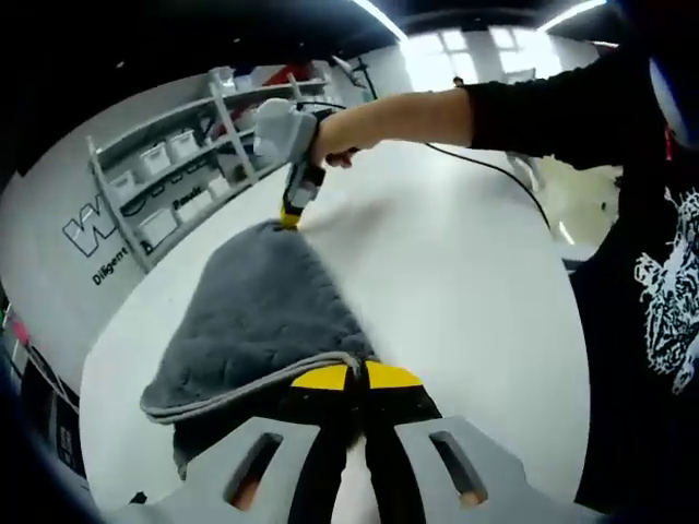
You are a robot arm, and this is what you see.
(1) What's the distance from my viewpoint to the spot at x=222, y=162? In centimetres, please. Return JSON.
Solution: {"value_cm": 252.9}
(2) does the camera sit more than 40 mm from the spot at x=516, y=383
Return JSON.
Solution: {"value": true}
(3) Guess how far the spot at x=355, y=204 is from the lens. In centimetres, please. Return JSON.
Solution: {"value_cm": 39.2}
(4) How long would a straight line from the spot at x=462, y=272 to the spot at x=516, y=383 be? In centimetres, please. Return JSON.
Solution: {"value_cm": 10.9}
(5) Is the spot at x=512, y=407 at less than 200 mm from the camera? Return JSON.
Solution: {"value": true}
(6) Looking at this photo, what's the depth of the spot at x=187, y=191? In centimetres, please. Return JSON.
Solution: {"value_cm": 215.2}
